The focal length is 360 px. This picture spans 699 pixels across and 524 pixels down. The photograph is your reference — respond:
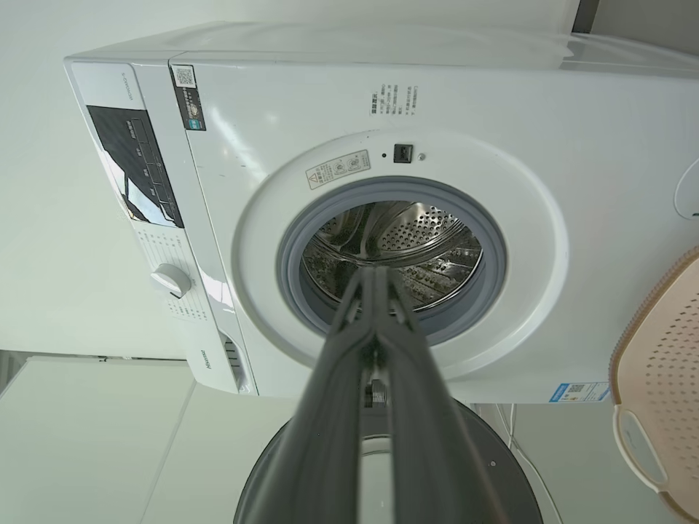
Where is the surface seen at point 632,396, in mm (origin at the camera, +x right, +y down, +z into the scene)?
(415, 198, 498)

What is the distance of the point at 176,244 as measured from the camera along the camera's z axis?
513 millimetres

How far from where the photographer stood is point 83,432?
1297 mm

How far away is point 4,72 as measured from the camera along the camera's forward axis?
0.893m

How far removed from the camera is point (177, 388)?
4.777 feet

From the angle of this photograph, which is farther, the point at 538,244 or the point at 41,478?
the point at 41,478

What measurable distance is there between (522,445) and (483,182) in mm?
1084

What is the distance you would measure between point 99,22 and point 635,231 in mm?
1140

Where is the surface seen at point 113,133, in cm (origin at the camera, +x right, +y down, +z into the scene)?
(-27.0, -14.7, 42.0)

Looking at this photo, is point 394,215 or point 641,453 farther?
point 394,215

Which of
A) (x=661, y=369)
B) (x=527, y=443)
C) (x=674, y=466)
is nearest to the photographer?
(x=674, y=466)

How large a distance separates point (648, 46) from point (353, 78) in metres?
0.611

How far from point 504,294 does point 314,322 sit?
1.029 ft

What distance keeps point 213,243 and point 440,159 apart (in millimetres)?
318

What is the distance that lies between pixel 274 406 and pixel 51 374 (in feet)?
3.062

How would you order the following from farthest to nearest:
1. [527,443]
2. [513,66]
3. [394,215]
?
[527,443], [394,215], [513,66]

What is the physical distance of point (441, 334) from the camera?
0.626m

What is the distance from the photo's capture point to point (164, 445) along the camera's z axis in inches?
49.97

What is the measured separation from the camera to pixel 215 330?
61.1 centimetres

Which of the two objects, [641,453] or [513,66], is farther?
[641,453]

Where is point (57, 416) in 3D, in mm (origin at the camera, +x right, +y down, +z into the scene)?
(-1066, 566, 1340)

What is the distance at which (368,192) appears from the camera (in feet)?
1.496

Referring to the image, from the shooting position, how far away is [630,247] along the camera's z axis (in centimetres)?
46.5
